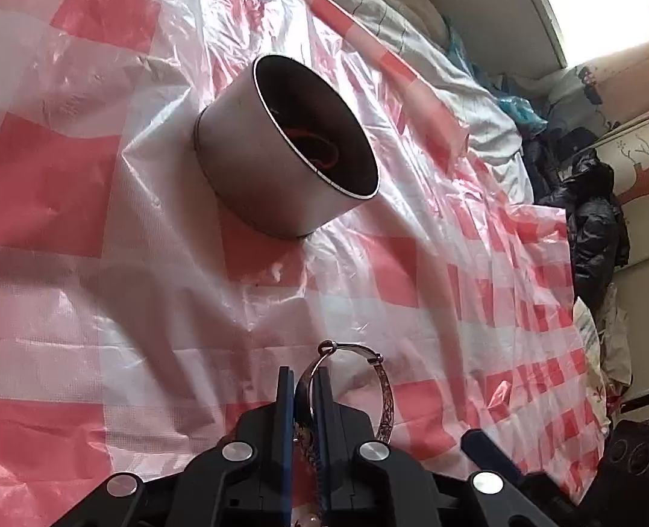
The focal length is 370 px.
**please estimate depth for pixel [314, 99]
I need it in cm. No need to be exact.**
Roughly 22 cm from the viewpoint.

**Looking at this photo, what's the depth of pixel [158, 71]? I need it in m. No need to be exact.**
Roughly 0.16 m.

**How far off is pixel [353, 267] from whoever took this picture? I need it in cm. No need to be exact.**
Approximately 23 cm.

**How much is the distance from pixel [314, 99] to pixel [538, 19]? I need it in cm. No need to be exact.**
About 127 cm apart.

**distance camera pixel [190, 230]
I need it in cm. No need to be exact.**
15 cm or so.

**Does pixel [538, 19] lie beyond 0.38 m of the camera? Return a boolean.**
true

